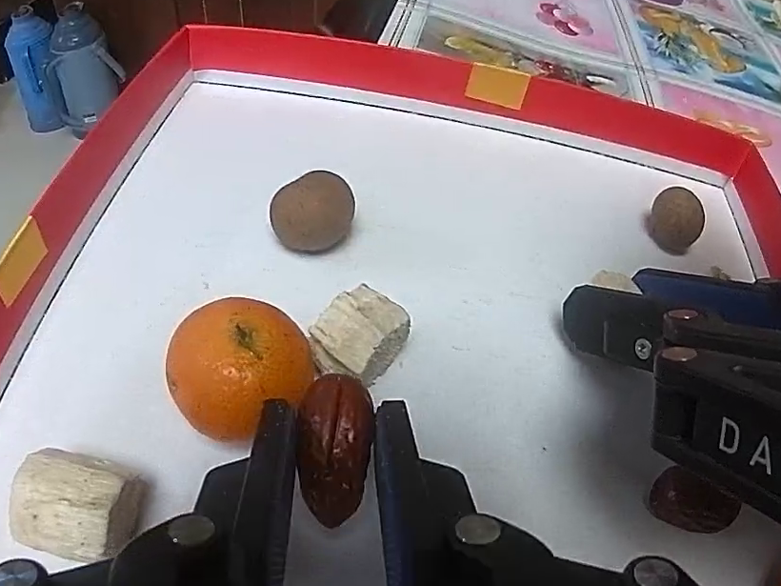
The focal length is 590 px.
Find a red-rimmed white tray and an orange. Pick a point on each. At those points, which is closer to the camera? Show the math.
Red-rimmed white tray: at (495, 185), depth ≈ 21.3 cm
Orange: at (236, 353), depth ≈ 12.6 cm
Depths: 12.6 < 21.3
Closer: orange
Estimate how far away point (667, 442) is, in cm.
8.4
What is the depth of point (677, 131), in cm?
21.9
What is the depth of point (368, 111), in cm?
23.9
